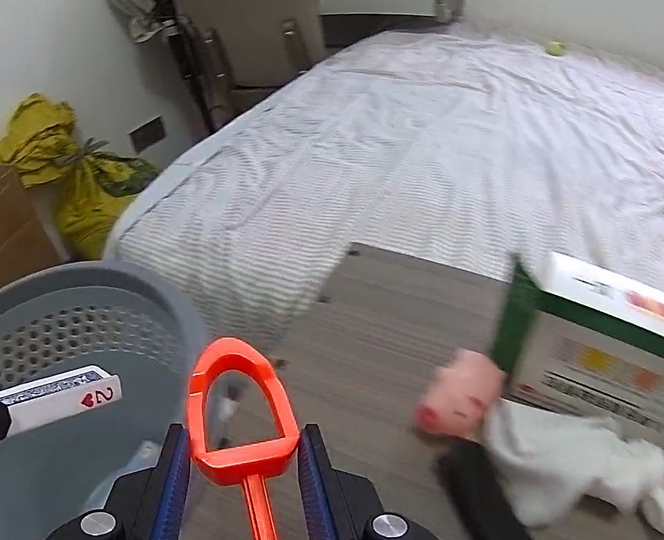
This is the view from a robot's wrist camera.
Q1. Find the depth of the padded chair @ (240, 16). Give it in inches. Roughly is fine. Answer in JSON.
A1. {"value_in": 44}

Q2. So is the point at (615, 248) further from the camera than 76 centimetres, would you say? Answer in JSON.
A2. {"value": false}

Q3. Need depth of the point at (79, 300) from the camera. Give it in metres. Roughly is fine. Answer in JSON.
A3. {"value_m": 0.32}

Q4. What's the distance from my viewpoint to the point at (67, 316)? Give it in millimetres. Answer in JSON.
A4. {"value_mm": 325}

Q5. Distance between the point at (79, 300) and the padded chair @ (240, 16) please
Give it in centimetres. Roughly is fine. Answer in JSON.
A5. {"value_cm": 109}

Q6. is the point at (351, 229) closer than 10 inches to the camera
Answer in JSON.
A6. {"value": false}

